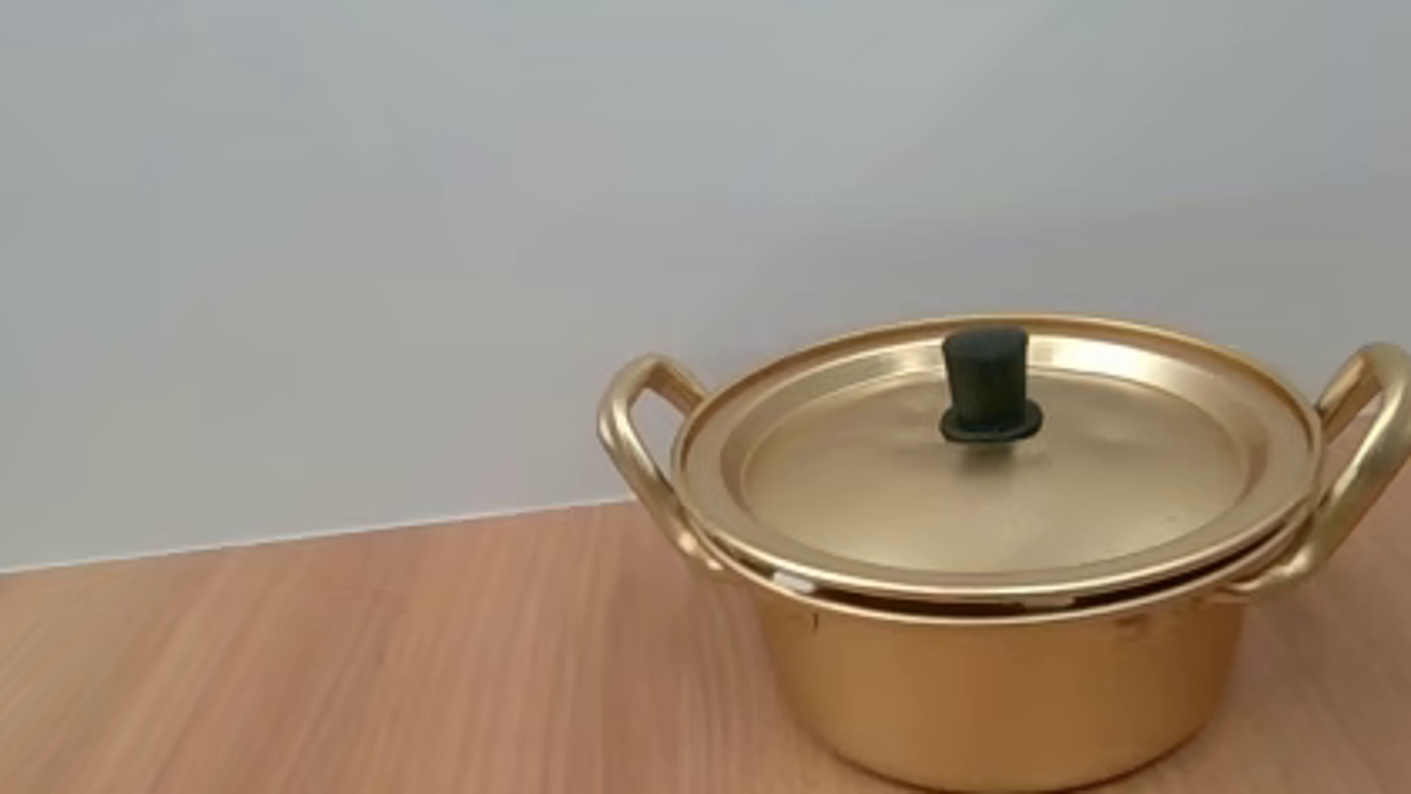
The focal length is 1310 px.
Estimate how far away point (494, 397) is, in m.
0.48
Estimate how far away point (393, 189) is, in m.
0.44
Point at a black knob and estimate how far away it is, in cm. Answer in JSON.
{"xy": [990, 380], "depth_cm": 33.0}
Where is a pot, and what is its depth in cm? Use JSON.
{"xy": [1000, 678], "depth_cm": 29.8}
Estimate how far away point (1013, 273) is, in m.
0.46
